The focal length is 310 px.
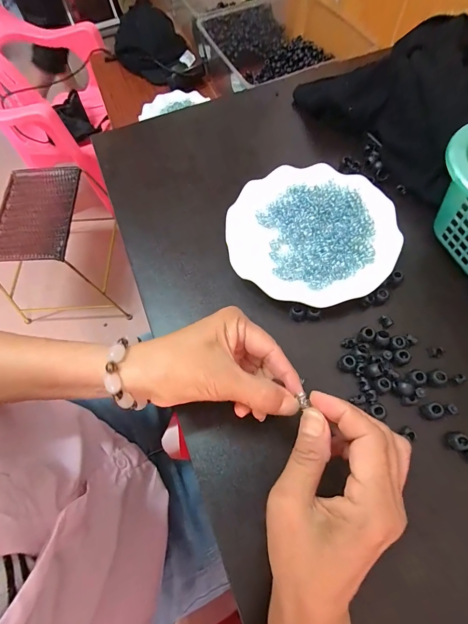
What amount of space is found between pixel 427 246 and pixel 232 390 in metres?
0.295

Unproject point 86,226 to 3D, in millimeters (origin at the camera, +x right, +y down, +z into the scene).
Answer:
(-577, -335, 1216)

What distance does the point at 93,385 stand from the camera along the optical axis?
9.36 inches

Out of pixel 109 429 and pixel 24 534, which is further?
pixel 109 429

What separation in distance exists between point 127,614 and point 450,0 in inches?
35.59

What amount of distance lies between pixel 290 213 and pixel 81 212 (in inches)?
45.32

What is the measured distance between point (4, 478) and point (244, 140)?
17.90 inches

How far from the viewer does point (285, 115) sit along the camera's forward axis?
0.446 metres

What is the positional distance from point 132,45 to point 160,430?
0.951 metres

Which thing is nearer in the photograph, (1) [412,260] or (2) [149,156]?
(1) [412,260]

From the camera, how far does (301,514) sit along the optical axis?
0.591 feet

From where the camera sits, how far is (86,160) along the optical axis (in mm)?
1050

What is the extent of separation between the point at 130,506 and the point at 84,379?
182 millimetres

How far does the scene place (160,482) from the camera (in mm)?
391

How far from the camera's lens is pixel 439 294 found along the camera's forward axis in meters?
0.347

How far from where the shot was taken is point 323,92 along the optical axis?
0.430 metres

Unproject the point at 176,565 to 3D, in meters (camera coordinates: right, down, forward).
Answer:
(-0.068, 0.298, 0.366)

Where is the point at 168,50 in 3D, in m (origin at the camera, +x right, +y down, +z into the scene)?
(-0.170, -0.682, 0.810)

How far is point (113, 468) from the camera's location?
1.129 feet

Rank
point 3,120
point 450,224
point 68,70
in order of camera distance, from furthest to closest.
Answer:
point 68,70
point 3,120
point 450,224

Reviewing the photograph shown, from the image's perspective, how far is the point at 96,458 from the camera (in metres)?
0.339

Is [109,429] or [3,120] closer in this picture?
[109,429]

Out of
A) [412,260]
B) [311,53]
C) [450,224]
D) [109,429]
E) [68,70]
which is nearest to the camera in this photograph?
[450,224]
